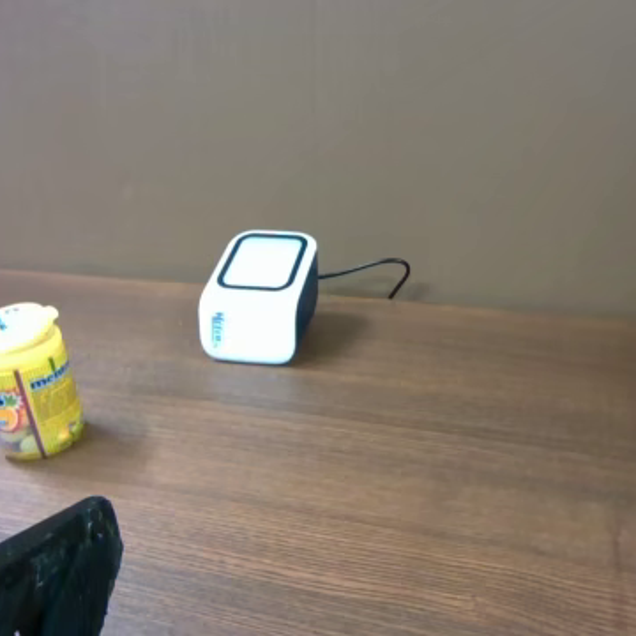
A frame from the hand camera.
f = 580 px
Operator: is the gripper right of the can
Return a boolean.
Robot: True
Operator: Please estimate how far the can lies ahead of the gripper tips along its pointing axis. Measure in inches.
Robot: 10 in.
